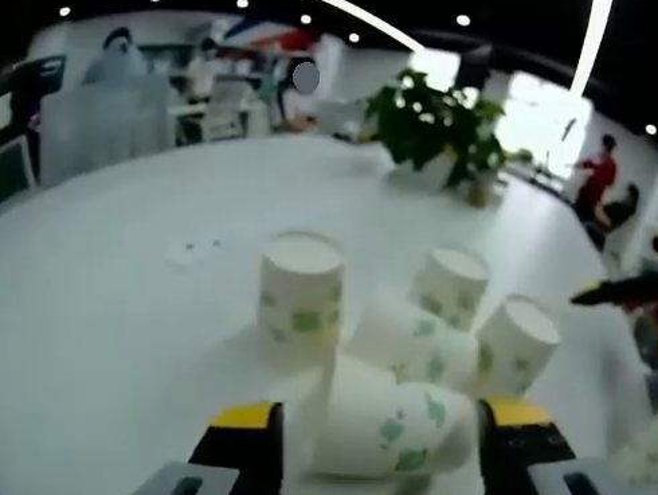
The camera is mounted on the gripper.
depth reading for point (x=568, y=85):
2990 mm.
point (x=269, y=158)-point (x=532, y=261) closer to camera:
Point (x=532, y=261).
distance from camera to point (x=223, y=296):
256 mm.
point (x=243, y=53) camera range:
3893 mm.
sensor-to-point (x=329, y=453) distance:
103 mm.
